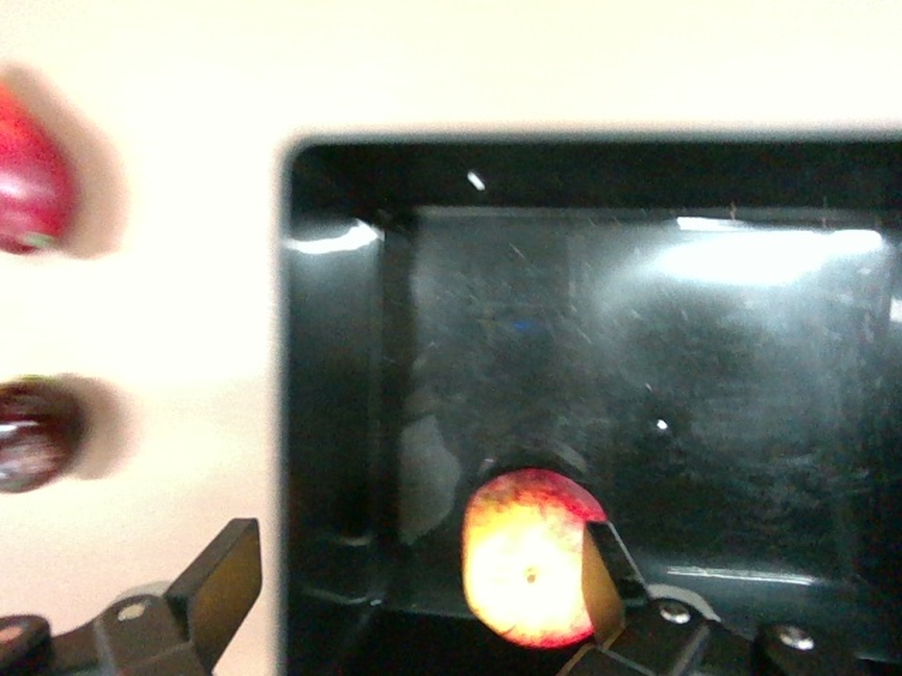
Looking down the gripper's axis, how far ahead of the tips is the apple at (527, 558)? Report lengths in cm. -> 5.8
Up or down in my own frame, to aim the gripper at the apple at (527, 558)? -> down
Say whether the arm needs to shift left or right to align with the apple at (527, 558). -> right
